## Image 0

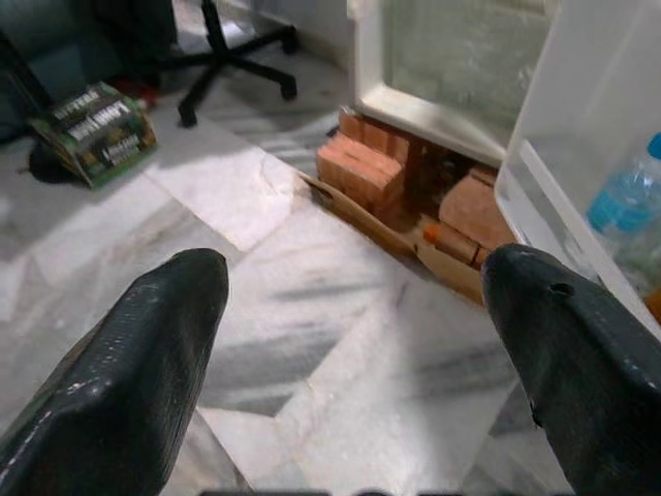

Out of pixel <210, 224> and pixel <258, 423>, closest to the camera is pixel <258, 423>.
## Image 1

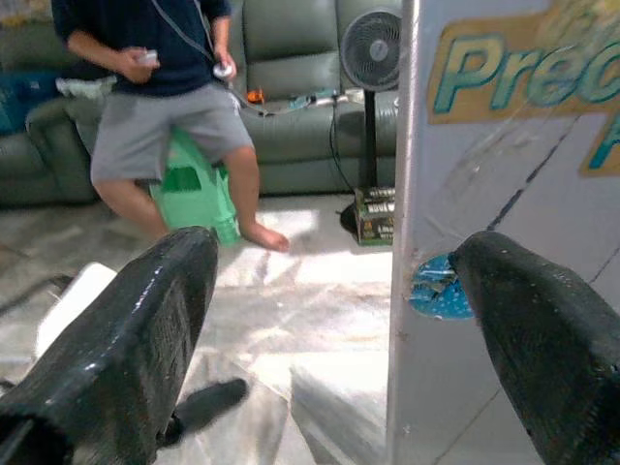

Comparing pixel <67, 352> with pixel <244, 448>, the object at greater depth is pixel <244, 448>.
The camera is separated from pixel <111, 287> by 7 cm.
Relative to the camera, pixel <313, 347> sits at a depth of 111 cm.
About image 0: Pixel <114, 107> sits 115 cm from the camera.
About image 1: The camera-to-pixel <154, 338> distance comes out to 7 cm.
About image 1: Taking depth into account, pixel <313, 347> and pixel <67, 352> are 110 cm apart.
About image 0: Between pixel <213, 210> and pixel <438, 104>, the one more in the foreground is pixel <438, 104>.
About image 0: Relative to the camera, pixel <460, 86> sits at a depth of 86 cm.
